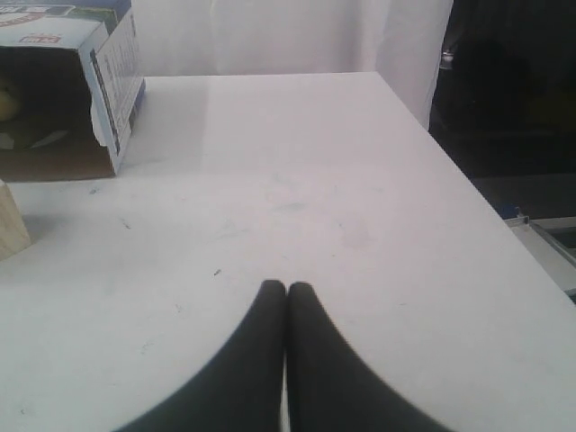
[INFO] end effector lateral offset to the box at (70, 69): left 7 inches
[INFO] approach-axis distance from the jaw tips to the box at (70, 69): 12 inches
[INFO] Wrist-cam up/down from the gripper's centerline toward the box at (70, 69): up
